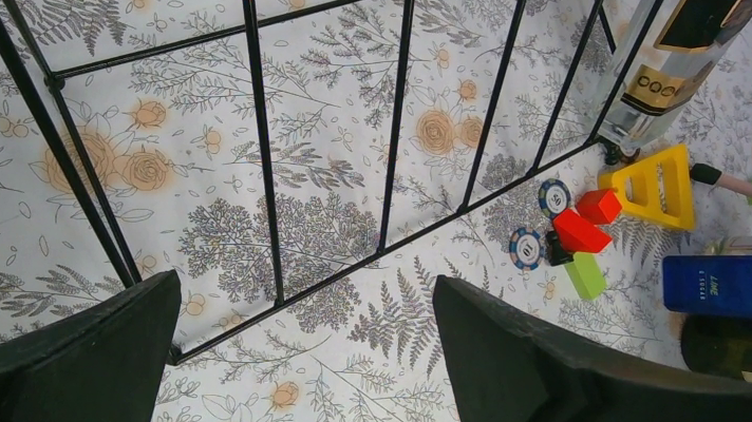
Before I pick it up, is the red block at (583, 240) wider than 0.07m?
No
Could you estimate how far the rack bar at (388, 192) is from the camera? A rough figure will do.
Approximately 0.35m
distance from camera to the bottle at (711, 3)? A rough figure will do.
Approximately 0.33m
